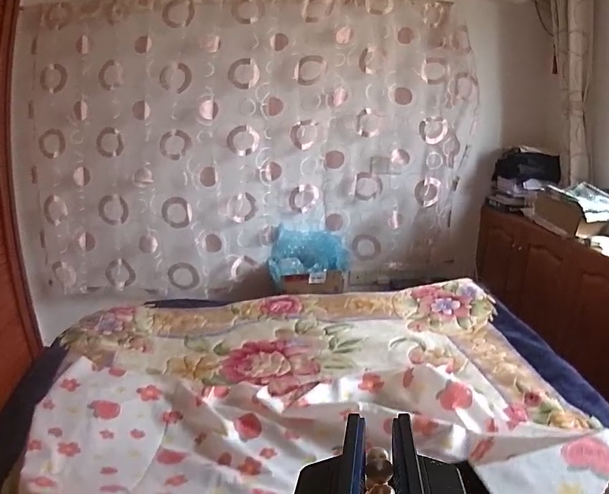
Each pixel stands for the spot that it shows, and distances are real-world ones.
How far off is pixel column 251, row 231 from pixel column 353, row 341?
1.04 meters
How far off is pixel column 454, row 256 from pixel column 542, row 160?
0.74 meters
How far off is pixel column 232, row 44 from pixel column 306, row 362?
1.50 meters
Determine whether pixel column 404, row 15 is positioned at a distance of less than 4 meters from the camera. Answer yes or no.
Yes
What distance separates pixel column 251, row 231 from the camera?
2.13 meters
How far is pixel column 542, row 160 from me, looking through this camera?
2.00 meters
How far away does pixel column 454, row 256 sit from the point where this was shot?
2.31 meters
